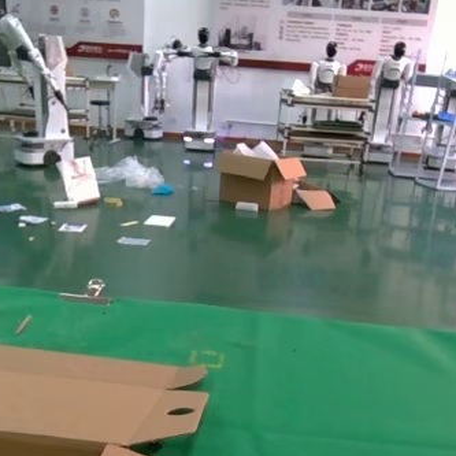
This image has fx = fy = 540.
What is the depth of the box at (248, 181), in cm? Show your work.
Real size ≈ 55.7 cm
Edges: (220, 179), (293, 185)
Size in pixels = sqrt((293 - 220)^2 + (185 - 179)^2) = 73 px
Depth = focal length * real size / size in pixels = 540 * 55.7 / 73 = 412.0 cm
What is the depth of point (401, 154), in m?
5.505
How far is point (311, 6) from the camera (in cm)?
543.4
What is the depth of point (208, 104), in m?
5.786
